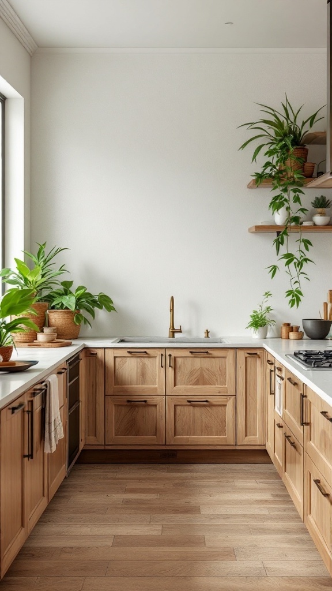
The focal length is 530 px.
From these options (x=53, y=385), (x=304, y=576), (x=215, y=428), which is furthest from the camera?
(x=215, y=428)

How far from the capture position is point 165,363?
376cm

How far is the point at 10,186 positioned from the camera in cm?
408

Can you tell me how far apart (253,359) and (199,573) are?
66.0 inches

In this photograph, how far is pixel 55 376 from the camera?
2795 millimetres

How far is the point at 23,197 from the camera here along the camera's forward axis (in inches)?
160

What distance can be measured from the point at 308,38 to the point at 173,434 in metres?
3.10

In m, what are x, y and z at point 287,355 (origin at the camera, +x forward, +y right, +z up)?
(3.18, 0.73, -0.36)

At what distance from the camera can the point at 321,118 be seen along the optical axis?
4.18 meters

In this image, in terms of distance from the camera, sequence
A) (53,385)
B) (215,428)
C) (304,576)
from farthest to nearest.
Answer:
(215,428) → (53,385) → (304,576)

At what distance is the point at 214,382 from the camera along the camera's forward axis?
3.77 meters

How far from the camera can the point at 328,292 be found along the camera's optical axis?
4207 millimetres

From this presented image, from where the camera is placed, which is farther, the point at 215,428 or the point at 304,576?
the point at 215,428

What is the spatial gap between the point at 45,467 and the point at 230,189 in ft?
8.40

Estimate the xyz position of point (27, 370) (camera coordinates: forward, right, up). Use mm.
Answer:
(2645, -688, -375)

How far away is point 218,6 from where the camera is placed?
347cm

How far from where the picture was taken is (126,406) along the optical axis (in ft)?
12.4

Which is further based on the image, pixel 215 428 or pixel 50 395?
pixel 215 428

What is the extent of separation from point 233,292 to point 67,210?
1.49 m

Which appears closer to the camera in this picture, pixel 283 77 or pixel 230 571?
pixel 230 571

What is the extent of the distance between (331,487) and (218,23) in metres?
3.16

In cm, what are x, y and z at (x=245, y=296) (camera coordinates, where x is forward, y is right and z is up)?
(426, 64, -1)

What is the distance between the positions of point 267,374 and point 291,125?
197cm
